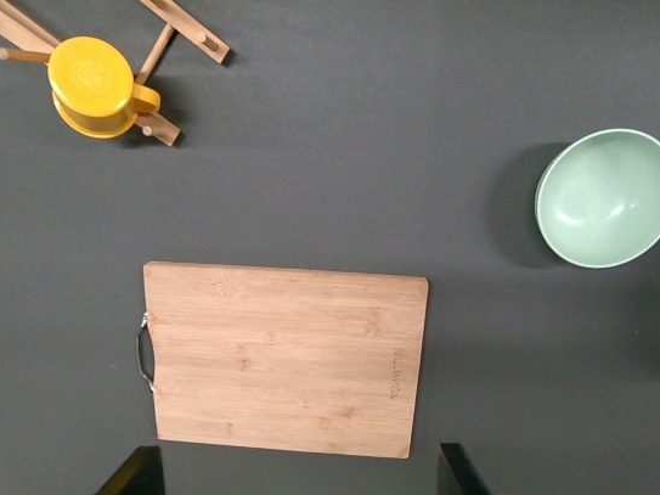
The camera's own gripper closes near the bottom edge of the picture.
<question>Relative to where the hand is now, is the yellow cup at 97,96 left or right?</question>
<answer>left</answer>
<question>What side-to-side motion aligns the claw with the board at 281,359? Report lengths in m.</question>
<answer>0.052 m to the left</answer>
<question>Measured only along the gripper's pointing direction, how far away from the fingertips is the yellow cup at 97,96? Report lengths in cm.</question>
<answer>26.4 cm</answer>
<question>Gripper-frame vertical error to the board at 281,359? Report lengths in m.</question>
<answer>0.049 m down</answer>
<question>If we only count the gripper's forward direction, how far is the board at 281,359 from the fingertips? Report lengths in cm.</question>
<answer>40.5 cm</answer>
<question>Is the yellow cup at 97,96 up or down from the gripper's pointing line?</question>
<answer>up</answer>
